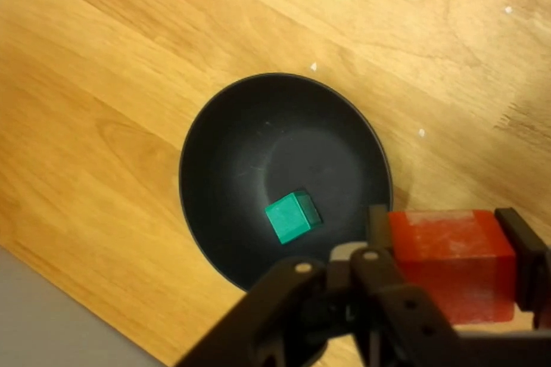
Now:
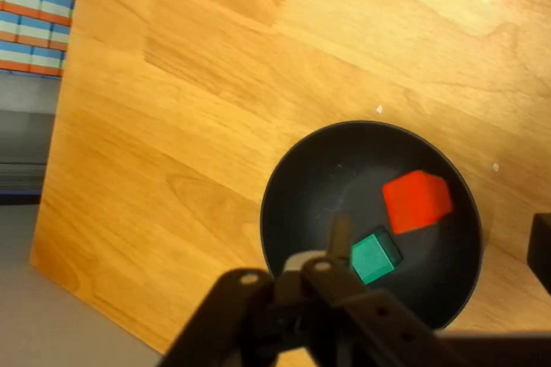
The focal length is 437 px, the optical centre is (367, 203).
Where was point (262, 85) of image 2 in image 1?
[198, 33]
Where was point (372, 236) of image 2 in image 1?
[291, 196]
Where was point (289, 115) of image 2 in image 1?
[224, 66]
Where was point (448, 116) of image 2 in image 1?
[380, 78]
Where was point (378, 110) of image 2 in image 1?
[312, 67]
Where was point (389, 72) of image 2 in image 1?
[325, 30]
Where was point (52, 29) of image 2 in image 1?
out of view
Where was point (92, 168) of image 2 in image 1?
[18, 107]
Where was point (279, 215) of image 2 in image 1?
[203, 163]
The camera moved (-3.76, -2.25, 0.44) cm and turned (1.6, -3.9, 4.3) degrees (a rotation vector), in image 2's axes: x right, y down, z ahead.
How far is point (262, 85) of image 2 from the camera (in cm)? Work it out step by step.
In image 1: (198, 33)
Lens distortion: small
Without the rotation = (198, 33) rotated by (-1.6, 3.9, -4.3) degrees = (222, 62)
Shift in x = 222 - 262 = -40 px
Pixels from centre = 222 - 367 = -145 px
Depth = (focal length * move right - pixels from centre * move ahead) / shift = (437 * (-3.76) - (-145) * 0.44) / (-40) = (-1643.12 - (-63.8)) / (-40) = -1579.32 / (-40) = 39.5 cm
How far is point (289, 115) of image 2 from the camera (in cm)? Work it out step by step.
In image 1: (224, 66)
Lens distortion: small
Without the rotation = (224, 66) rotated by (-1.6, 3.9, -4.3) degrees = (248, 92)
Shift in x = 248 - 289 = -41 px
Pixels from centre = 248 - 367 = -119 px
Depth = (focal length * move right - pixels from centre * move ahead) / shift = (437 * (-3.76) - (-119) * 0.44) / (-41) = (-1643.12 - (-52.36)) / (-41) = -1590.76 / (-41) = 38.8 cm
